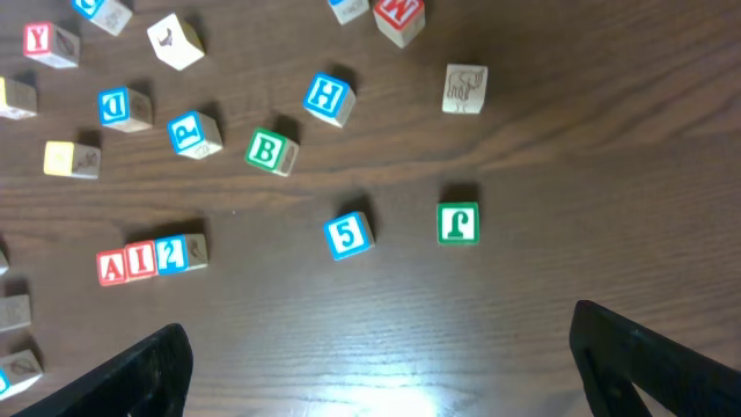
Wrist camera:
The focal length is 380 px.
Input: Does the small cube at x=467, y=77 fit in 6 cm of space side to side? (yes/no)
Output: yes
Input: Does the blue-edged cube at x=330, y=96 fit in 2 cm of space side to side? (yes/no)
Output: no
Input: Can you tell how far the small cube at x=467, y=77 is from the camera?
Output: about 28.1 cm
Input: The block at x=174, y=38 — depth?
Output: about 32.5 cm
